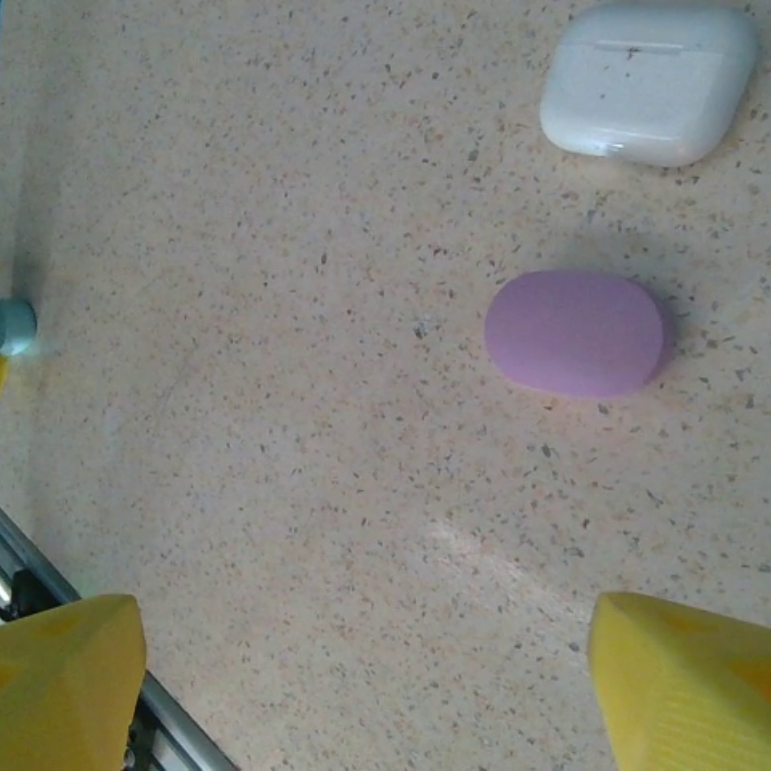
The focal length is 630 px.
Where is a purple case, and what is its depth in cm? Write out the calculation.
Pixel: (577, 333)
Opposite edges: (486, 326), (670, 341)
Span in pixels = √((670 - 486)² + (341 - 326)²) = 185 px
Physical span ≈ 5.9 cm
Depth = focal length × physical span / span in pixels = 630 × 5.9 / 185 = 20.1 cm
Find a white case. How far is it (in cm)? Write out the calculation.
Pixel: (651, 82)
Opposite edges: (553, 64), (745, 94)
Span in pixels = √((745 - 553)² + (94 - 64)²) = 194 px
Physical span ≈ 5.7 cm
Depth = focal length × physical span / span in pixels = 630 × 5.7 / 194 = 18.5 cm
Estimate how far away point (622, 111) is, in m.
0.19
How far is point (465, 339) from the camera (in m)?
0.26
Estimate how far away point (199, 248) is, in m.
0.36
